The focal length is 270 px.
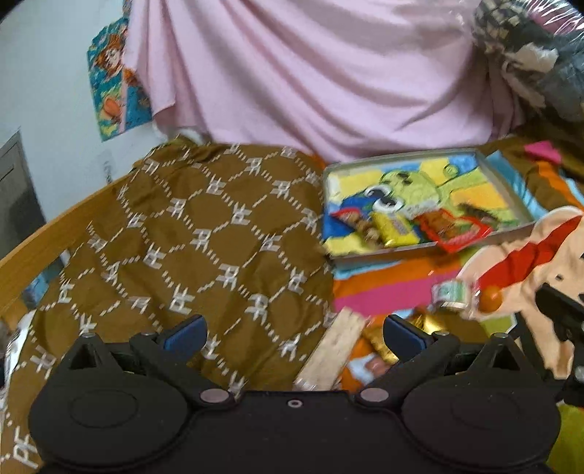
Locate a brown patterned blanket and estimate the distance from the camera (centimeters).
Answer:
(204, 233), 38.1 centimeters

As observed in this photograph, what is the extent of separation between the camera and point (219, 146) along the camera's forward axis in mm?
458

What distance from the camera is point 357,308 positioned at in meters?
0.343

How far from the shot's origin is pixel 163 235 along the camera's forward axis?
1.170ft

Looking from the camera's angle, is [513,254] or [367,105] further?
[367,105]

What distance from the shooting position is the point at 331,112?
0.534 metres

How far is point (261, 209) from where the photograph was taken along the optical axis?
0.406 m

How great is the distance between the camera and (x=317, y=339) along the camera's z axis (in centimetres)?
30.0

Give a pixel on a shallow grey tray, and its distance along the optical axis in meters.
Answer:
(398, 252), 0.363 meters

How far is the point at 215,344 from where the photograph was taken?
0.959ft

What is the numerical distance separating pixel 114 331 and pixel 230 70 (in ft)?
1.789

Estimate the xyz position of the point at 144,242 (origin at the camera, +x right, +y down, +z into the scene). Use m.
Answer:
(-0.205, -0.012, 0.331)

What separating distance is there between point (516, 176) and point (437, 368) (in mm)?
546

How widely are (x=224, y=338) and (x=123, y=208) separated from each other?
0.842 ft

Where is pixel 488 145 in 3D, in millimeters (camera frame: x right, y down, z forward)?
(463, -255, 495)

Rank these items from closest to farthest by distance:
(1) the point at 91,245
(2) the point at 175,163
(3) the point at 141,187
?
(1) the point at 91,245, (3) the point at 141,187, (2) the point at 175,163

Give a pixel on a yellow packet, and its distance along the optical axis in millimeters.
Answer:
(392, 228), 391 millimeters

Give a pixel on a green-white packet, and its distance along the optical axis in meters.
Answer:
[451, 294], 0.312 meters

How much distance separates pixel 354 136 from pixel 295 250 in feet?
1.099

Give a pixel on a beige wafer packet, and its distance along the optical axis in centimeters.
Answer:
[336, 350], 26.7 centimeters

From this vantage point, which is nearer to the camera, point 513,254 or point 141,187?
point 513,254

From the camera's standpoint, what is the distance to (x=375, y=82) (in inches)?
20.10
